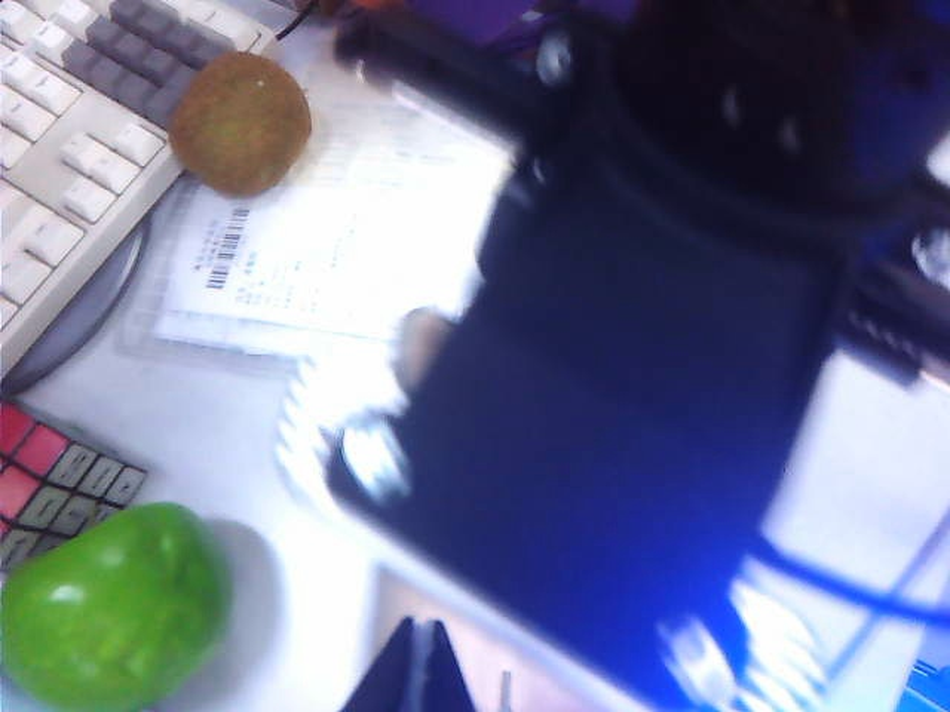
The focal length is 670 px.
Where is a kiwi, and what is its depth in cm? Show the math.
Position in the image: (239, 134)
Endpoints: (201, 177), (282, 68)
Apparent span = √((282 - 201)² + (177 - 68)²) = 136 px
Physical span ≈ 6.8 cm
Distance from the camera = focal length × physical span / apparent span = 670 × 6.8 / 136 = 33.5 cm
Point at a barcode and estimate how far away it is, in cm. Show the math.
Position in the image: (226, 252)
Endpoints: (214, 288), (241, 208)
Apparent span = √((241 - 214)² + (288 - 208)²) = 84 px
Physical span ≈ 4.7 cm
Distance from the camera = focal length × physical span / apparent span = 670 × 4.7 / 84 = 37.5 cm
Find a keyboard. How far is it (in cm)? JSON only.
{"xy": [97, 73], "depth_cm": 35.9}
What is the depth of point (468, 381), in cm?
8.4
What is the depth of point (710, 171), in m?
0.110
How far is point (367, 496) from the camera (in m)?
0.079
